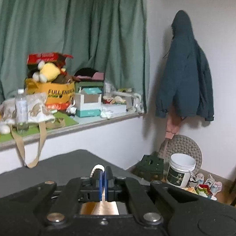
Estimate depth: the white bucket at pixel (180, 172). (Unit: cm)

~126.7 centimetres.

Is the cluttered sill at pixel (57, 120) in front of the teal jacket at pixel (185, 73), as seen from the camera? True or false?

True.

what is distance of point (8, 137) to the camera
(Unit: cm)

~61.9 centimetres.

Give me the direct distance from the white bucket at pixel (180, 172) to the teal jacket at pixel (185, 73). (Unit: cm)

~80.3 centimetres.

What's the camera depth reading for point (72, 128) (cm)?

~85.0 centimetres.

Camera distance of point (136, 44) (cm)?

~124.8 centimetres.

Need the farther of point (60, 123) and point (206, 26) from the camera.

Point (206, 26).

